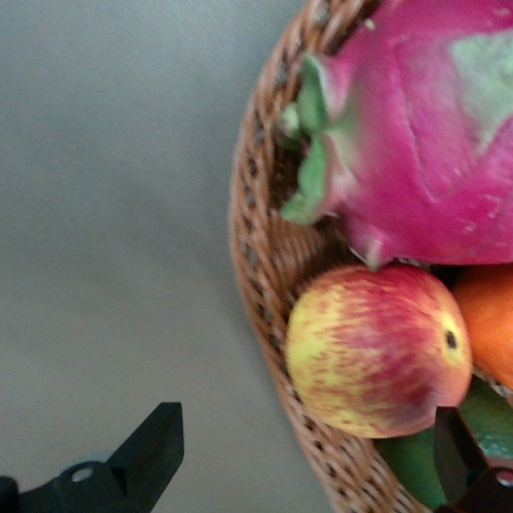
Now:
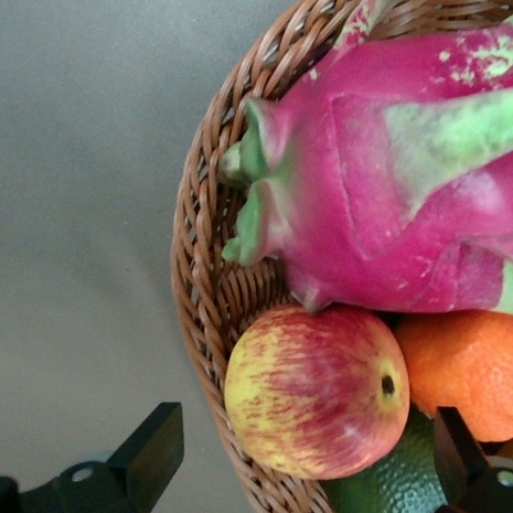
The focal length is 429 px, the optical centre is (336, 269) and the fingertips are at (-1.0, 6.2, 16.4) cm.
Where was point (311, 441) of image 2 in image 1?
[379, 394]
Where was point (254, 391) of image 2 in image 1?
[319, 346]
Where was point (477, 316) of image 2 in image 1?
out of view
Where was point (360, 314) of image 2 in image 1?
[419, 272]
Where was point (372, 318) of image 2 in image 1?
[431, 276]
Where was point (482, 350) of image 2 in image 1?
out of view
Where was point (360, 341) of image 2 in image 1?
[422, 295]
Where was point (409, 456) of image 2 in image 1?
[471, 417]
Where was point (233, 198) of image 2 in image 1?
[287, 162]
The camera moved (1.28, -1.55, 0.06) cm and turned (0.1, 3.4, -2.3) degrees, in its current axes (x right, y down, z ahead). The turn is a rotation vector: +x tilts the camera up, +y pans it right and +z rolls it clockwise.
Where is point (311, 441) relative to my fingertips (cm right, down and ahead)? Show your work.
In image 1: (379, 394)
Lens distortion: small
Corrected for the turn = (379, 394) rotated by (-0.1, -3.4, 2.3) degrees = (348, 395)
Disparity in y = 395 - 441 = -46 px
Pixels from centre = 395 - 269 = 126 px
Depth = (focal length · move down - pixels from centre · move ahead) / disparity = (429 · (-1.55) - 126 · 0.06) / (-46) = (-664.95 - 7.56) / (-46) = -672.51 / (-46) = 14.6 cm
Right of the camera = (x - centre x) · depth / focal length = (311 - 336) · 14.6 / 429 = -0.9 cm
Down from the camera = (y - centre y) · depth / focal length = (441 - 269) · 14.6 / 429 = 5.9 cm
From the fingertips = (right, down, depth) - fingertips = (-0.9, 5.9, 14.6) - (-1.0, 6.2, 16.4) = (0.1, -0.3, -1.8) cm
Would the fingertips close on that exact spot? yes
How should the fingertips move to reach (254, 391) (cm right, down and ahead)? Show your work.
In image 1: (319, 346)
Lens distortion: small
Corrected for the turn = (319, 346) rotated by (-0.1, -3.4, 2.3) degrees = (290, 346)
Disparity in y = 346 - 391 = -45 px
Pixels from centre = 346 - 269 = 77 px
Depth = (focal length · move down - pixels from centre · move ahead) / disparity = (429 · (-1.55) - 77 · 0.06) / (-45) = (-664.95 - 4.62) / (-45) = -669.57 / (-45) = 14.9 cm
Right of the camera = (x - centre x) · depth / focal length = (254 - 336) · 14.9 / 429 = -2.8 cm
Down from the camera = (y - centre y) · depth / focal length = (391 - 269) · 14.9 / 429 = 4.2 cm
From the fingertips = (right, down, depth) - fingertips = (-2.8, 4.2, 14.9) - (-1.0, 6.2, 16.4) = (-1.8, -2.0, -1.5) cm
Would the fingertips close on that exact spot? no
